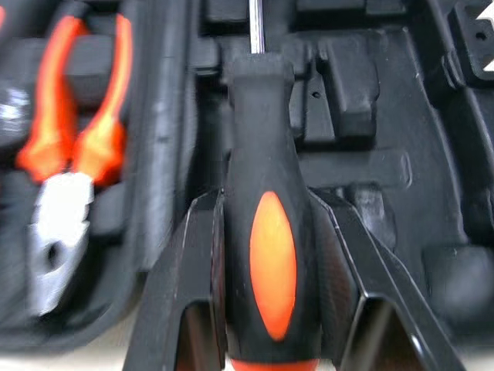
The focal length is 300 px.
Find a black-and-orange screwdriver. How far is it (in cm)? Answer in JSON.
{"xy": [273, 322], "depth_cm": 6.8}
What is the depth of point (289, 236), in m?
0.071
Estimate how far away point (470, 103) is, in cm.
12.5
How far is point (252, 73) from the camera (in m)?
0.096
